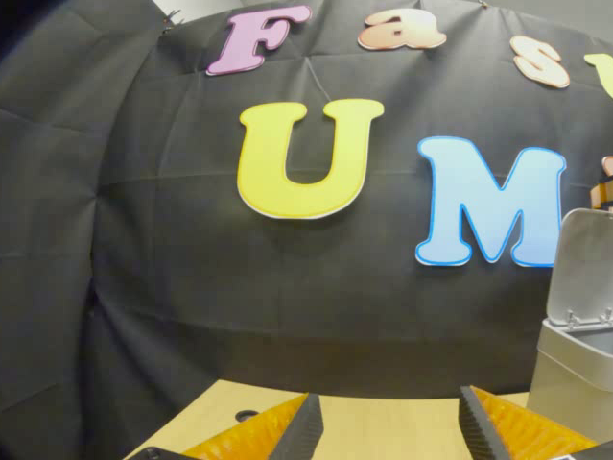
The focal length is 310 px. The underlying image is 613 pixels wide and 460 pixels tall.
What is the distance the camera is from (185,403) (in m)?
0.736

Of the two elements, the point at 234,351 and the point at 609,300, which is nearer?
the point at 609,300

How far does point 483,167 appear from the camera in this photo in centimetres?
61.5

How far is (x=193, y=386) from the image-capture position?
2.398ft

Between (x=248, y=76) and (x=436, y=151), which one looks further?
(x=248, y=76)

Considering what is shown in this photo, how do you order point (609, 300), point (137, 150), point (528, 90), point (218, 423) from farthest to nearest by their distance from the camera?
point (137, 150), point (528, 90), point (218, 423), point (609, 300)

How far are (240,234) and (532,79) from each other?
941 millimetres

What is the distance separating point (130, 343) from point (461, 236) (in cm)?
98.0

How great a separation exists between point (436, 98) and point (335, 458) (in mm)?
921

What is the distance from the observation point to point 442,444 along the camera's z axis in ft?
1.316

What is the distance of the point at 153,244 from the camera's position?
76.3 centimetres

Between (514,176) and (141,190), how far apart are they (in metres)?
0.979

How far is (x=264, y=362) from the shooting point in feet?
2.275

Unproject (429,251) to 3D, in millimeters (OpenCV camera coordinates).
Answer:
(267, 50, 630)

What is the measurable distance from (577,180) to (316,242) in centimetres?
72.2

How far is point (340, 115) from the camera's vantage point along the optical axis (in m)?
0.694

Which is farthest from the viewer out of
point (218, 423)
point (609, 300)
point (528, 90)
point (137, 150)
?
point (137, 150)

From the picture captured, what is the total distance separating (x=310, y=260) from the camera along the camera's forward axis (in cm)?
68.1

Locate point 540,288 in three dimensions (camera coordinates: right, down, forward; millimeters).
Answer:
(560, 152, 572)

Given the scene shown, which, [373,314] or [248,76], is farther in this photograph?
[248,76]

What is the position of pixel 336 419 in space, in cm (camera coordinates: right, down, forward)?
(3.9, 45.4, 54.1)

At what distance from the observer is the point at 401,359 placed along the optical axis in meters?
0.632

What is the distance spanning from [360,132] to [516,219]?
440 millimetres
